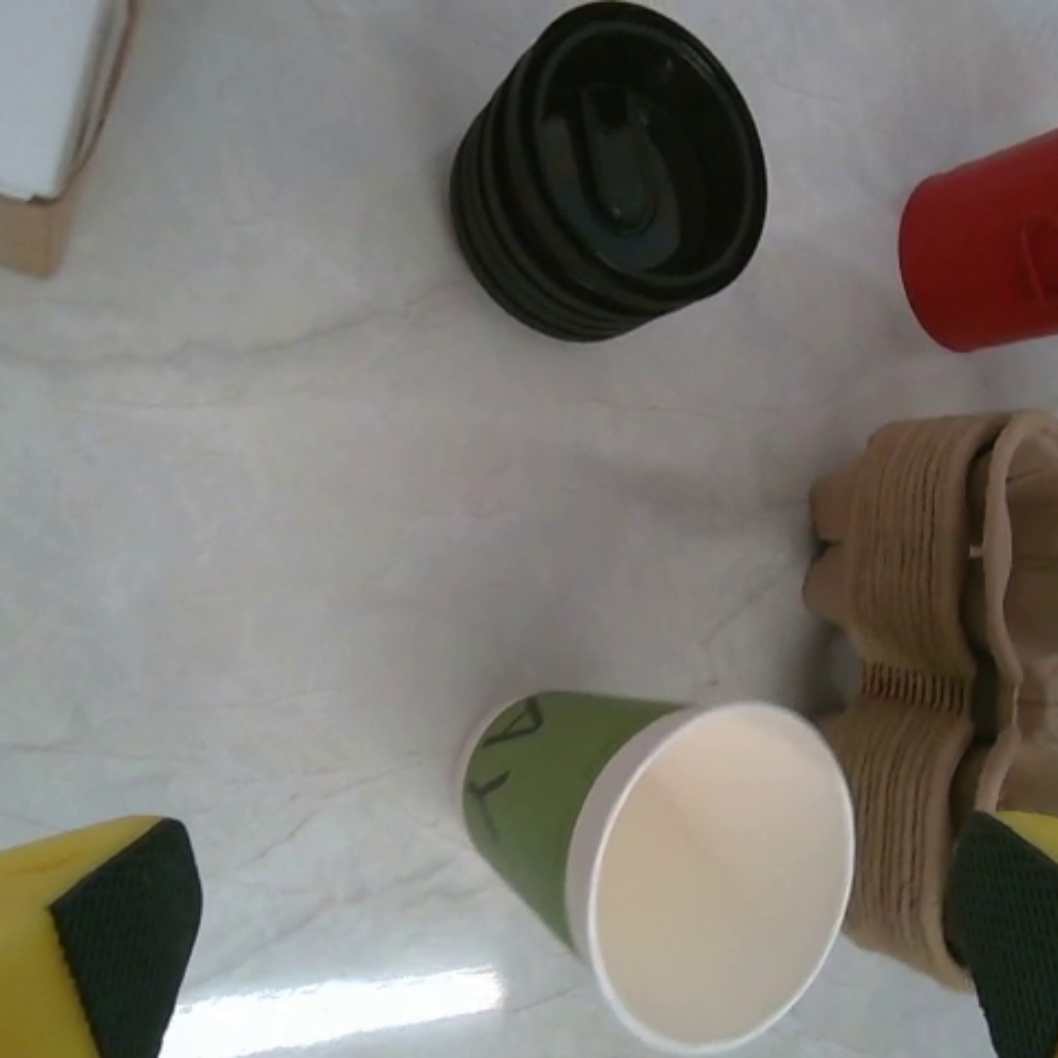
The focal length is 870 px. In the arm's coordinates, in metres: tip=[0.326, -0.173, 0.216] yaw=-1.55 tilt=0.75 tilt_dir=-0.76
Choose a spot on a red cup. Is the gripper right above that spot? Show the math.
Red cup: pixel (1037, 241)
Going straight down, the gripper lands at: (210, 683)
Offset right in the picture ≈ 0.310 m
Offset up in the picture ≈ 0.170 m
Picture right, in the arm's axes = (cos(yaw), sin(yaw)) = (cos(-1.55), sin(-1.55)) = (0.021, -1.000)
Picture up, in the arm's axes = (-sin(yaw), cos(yaw)) = (1.000, 0.021)
Move = offset right × picture right + offset up × picture up = 0.310 × (0.021, -1.000) + 0.170 × (1.000, 0.021) = (0.177, -0.306) m
Goal = tip + move = (0.326, -0.173) + (0.177, -0.306) = (0.503, -0.479) m
Distance to move = √(0.177² + (-0.306)²) = 0.354 m
Lined up (within 0.02 m)? 0.354 ≥ 0.02, so no
